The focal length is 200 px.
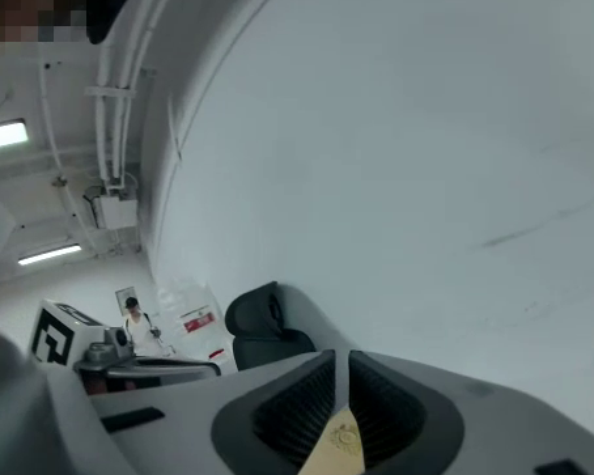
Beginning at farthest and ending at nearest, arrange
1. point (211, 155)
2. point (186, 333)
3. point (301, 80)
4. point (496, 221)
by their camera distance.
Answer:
point (186, 333)
point (211, 155)
point (301, 80)
point (496, 221)

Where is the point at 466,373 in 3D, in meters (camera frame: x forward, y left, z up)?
(0.254, -0.340, -0.283)

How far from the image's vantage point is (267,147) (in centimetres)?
60.9

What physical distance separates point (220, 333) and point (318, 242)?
0.98 meters

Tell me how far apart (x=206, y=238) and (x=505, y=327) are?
4.078ft

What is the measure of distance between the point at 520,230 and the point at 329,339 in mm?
540

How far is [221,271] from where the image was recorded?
1.00m

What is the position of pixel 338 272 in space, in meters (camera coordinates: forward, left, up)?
(0.479, -0.101, -0.088)

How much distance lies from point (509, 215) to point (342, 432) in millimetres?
528

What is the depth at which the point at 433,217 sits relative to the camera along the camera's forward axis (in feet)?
0.98

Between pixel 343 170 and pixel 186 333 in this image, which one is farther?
pixel 186 333

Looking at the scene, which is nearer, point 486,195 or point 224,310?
point 486,195

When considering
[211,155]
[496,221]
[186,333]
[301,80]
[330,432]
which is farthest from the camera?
[186,333]

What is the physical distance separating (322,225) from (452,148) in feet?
1.08

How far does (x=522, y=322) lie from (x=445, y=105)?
414mm

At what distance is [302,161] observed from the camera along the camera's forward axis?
0.51 m

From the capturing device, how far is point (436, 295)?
305 mm

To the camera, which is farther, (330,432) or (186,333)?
(186,333)

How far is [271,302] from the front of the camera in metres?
0.57

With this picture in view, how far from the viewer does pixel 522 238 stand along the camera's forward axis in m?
0.19

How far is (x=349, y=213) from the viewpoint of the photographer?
431 millimetres

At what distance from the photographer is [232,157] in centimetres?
77.2

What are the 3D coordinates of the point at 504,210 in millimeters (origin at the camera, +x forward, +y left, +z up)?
(207, -320, 56)
